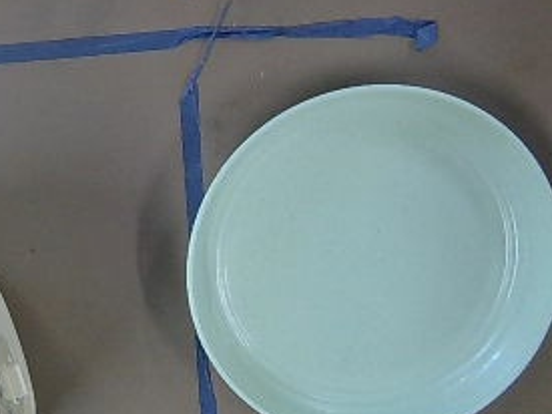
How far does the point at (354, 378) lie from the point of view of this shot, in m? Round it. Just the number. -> 0.53
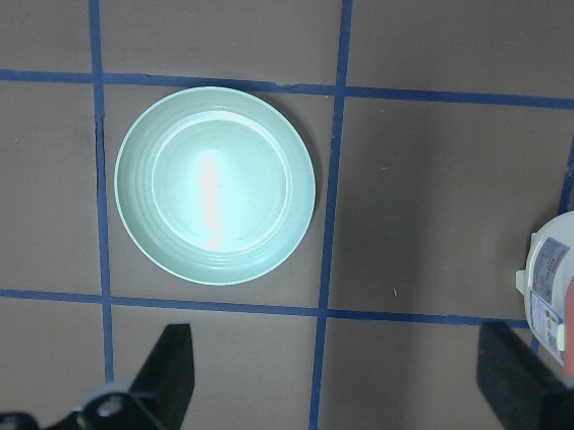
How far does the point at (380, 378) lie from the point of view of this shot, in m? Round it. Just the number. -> 0.52
